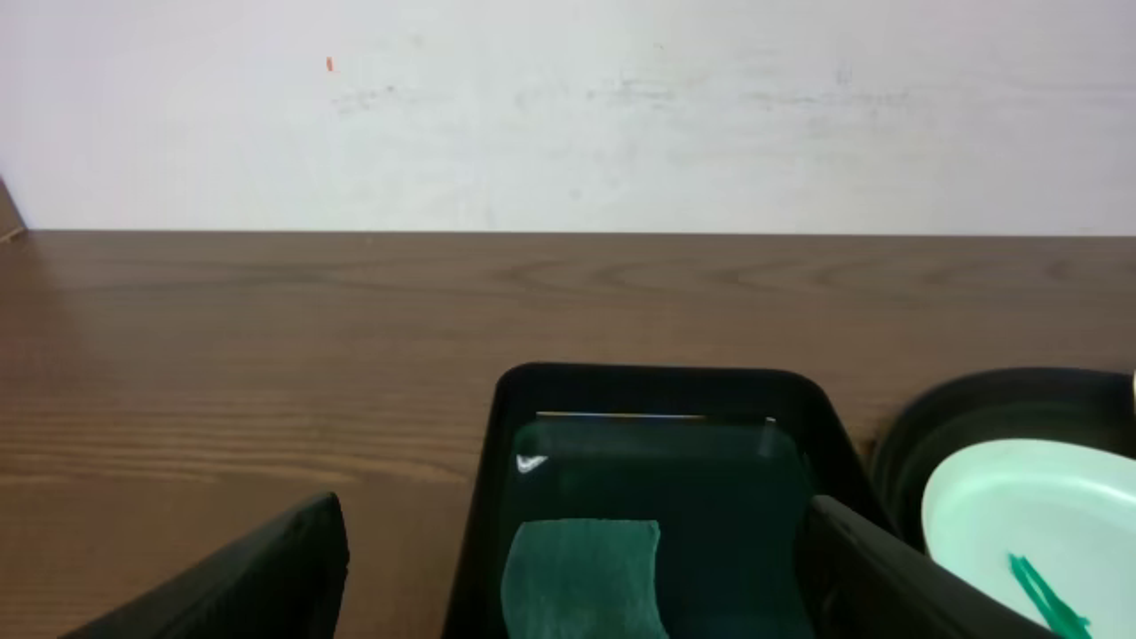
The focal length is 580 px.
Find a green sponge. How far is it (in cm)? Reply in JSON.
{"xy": [577, 584], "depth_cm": 23.6}
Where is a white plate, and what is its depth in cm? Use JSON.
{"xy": [1026, 497], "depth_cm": 30.5}
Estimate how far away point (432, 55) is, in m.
0.518
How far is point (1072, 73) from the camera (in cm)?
53.5
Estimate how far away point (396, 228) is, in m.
0.606
